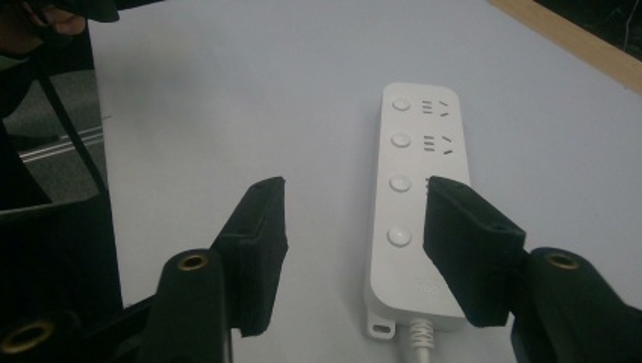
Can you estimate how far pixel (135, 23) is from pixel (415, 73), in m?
Somewhere around 0.356 meters.

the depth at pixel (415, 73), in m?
I'd estimate 0.359 meters.

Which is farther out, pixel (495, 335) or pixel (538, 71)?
The farther one is pixel (538, 71).

